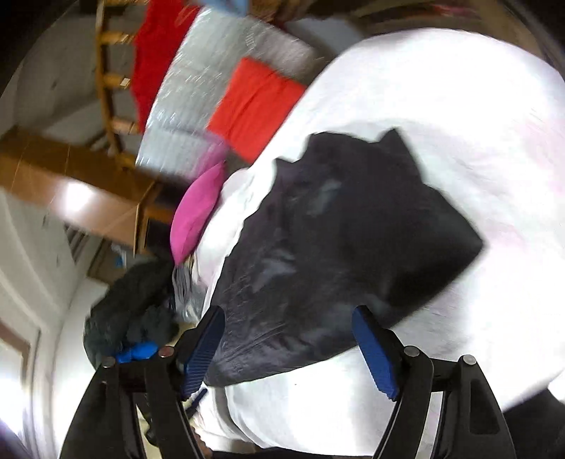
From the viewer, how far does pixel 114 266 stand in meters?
3.71

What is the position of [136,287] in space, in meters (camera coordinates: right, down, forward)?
(-0.658, 0.178, 0.778)

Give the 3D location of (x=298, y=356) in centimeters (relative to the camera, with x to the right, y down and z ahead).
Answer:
(1.1, 9.2, 16.8)

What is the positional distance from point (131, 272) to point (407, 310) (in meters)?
1.11

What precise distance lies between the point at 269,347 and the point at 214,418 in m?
0.41

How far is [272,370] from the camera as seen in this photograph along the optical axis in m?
0.19

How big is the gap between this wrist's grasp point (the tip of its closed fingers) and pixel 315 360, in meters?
0.07

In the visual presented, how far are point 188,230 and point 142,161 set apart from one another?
61.6 cm

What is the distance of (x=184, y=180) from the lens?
3.647 feet

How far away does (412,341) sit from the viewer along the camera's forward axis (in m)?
0.12

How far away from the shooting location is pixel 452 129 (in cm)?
12.8

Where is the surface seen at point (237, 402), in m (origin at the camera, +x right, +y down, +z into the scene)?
(-0.082, 0.260, 0.289)

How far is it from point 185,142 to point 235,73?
0.44 metres

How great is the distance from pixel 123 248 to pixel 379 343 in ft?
16.12

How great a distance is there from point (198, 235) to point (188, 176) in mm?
490

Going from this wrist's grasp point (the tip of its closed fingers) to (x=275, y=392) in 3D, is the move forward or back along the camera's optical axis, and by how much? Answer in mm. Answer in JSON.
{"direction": "forward", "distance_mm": 101}

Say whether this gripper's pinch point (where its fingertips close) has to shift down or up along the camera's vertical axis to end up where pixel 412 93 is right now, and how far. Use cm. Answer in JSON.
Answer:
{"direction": "up", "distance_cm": 22.7}

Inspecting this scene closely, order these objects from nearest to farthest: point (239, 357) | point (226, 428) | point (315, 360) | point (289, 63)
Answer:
point (315, 360) → point (239, 357) → point (226, 428) → point (289, 63)

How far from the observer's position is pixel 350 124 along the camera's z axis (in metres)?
0.29

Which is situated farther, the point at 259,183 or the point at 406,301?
the point at 259,183

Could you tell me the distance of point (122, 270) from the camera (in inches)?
149.79

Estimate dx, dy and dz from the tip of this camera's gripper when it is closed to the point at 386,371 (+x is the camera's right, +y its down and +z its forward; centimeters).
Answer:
(3.6, 1.0, -6.4)

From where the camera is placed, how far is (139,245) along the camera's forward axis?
3.690ft

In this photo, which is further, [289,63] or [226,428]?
[289,63]

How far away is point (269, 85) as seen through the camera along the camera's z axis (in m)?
0.68

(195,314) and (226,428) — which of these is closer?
(226,428)

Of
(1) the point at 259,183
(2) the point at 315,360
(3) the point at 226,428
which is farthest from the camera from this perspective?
(1) the point at 259,183
